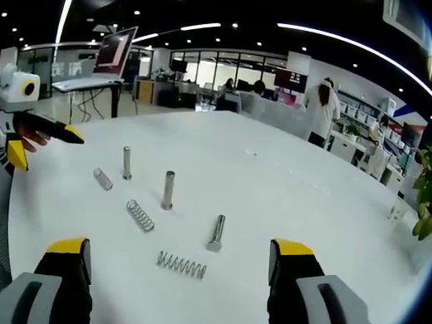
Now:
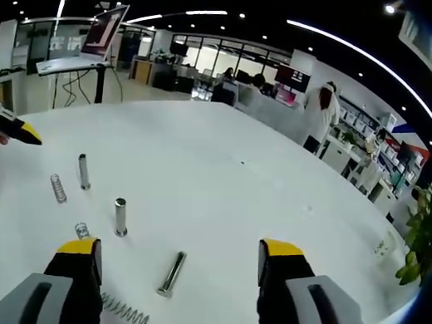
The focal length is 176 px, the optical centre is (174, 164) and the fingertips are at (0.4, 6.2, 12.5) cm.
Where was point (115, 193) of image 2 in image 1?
[155, 180]
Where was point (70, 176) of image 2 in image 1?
[110, 170]
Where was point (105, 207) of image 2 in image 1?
[149, 190]
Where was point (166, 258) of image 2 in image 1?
[209, 221]
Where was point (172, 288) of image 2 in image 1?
[219, 242]
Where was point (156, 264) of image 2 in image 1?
[202, 226]
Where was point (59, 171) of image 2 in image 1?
[100, 166]
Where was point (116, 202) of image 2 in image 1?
[167, 174]
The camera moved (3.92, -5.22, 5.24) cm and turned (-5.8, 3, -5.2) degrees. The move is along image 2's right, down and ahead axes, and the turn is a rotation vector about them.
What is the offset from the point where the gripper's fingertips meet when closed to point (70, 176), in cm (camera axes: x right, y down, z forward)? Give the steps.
In image 1: (110, 170)
Lens distortion: too large to triangulate
Depth ~ 26.3 cm
Right of the camera ~ -17.7 cm
Down from the camera ~ 2.0 cm
From the fingertips = (right, down, depth) - fingertips = (-17.7, 2.0, 26.3) - (0.4, 6.2, 12.5) = (-18.1, -4.2, 13.8) cm
Would the fingertips close on that exact spot? no
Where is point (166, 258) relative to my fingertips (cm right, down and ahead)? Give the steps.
In image 1: (209, 221)
Lens distortion: too large to triangulate
Depth ~ 18.9 cm
Right of the camera ~ -0.9 cm
Down from the camera ~ 11.2 cm
From the fingertips = (right, down, depth) - fingertips = (-0.9, 11.2, 18.9) - (0.4, 6.2, 12.5) = (-1.3, 5.0, 6.4) cm
Would the fingertips close on that exact spot? no
